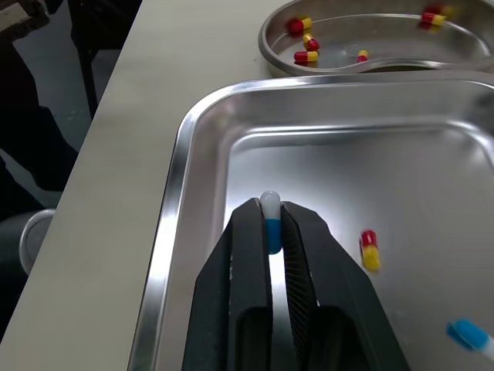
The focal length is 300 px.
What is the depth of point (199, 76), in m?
0.251
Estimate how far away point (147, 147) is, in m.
0.214
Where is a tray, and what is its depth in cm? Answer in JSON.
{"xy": [304, 143], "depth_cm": 20.2}
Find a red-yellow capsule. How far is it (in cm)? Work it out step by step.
Location: (301, 57)
Opposite edges: (294, 56), (318, 56)
Size in the image = 318 - 294 = 24 px
Real size ≈ 1.8 cm
Depth = focal length × real size / size in the image = 300 × 1.8 / 24 = 22.5 cm
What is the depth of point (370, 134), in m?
0.199
